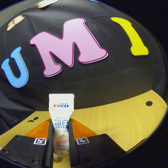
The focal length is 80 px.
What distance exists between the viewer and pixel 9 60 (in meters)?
0.319

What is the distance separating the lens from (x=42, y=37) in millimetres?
290

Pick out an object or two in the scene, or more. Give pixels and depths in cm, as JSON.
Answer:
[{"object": "upright white toothpaste tube", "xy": [61, 116], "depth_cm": 11.1}]

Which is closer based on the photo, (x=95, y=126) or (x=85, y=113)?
(x=95, y=126)

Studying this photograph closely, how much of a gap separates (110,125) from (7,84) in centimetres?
83.1

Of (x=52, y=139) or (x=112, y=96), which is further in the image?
(x=112, y=96)

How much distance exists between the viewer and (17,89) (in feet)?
1.421

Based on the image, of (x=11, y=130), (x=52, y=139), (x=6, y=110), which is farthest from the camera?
(x=6, y=110)

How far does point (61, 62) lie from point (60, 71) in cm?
5.7

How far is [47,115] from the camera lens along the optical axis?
516 millimetres

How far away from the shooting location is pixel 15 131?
0.281 m

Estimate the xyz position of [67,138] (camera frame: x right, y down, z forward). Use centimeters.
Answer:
(-1.5, 9.2, 8.4)

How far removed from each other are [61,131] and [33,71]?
0.436 m

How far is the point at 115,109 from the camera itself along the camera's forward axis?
39.8 cm

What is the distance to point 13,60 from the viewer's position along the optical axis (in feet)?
1.073

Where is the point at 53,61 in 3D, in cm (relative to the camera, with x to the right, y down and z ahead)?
(-15.2, -13.5, 35.3)

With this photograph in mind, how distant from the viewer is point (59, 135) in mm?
85

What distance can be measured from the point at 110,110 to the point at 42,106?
1.712 ft
